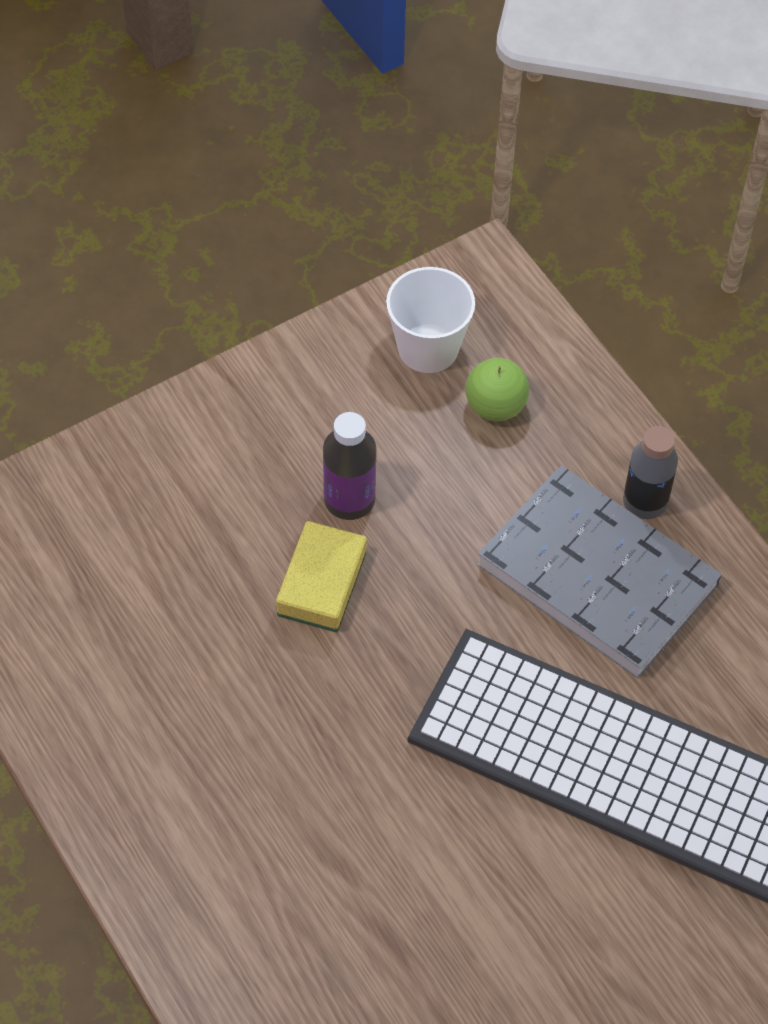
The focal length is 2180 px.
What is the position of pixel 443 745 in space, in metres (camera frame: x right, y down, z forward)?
(0.056, 0.218, 2.044)

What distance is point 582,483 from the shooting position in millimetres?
2188

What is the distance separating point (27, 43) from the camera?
12.338ft

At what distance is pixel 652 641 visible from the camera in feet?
6.874

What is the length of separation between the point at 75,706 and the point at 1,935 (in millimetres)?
952

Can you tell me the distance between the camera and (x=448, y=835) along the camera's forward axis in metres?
2.012

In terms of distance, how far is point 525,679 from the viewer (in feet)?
6.829

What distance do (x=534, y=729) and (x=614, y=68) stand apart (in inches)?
54.31

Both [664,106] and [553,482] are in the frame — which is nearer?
[553,482]

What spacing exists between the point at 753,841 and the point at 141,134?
6.712 feet

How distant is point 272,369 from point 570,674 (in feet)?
1.533

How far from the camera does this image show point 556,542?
7.059 ft

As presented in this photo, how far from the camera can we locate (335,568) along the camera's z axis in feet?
6.964

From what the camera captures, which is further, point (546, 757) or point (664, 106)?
point (664, 106)

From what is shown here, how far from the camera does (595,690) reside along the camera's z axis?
2.076 m

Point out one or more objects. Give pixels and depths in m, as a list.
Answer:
- sponge (321, 576): 2.118 m

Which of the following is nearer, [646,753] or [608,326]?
[646,753]

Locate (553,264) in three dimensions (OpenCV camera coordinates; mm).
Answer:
(274, -399, 3526)
